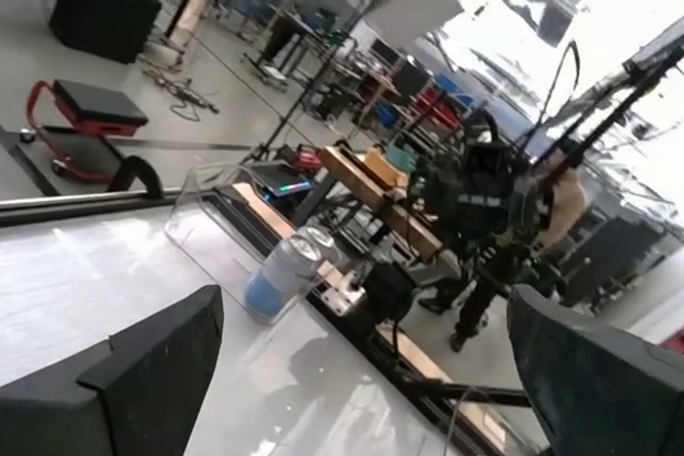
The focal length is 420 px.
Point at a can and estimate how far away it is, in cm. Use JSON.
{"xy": [285, 273], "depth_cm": 58.8}
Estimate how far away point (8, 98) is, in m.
2.090
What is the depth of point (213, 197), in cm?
80.1
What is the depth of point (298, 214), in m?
1.972
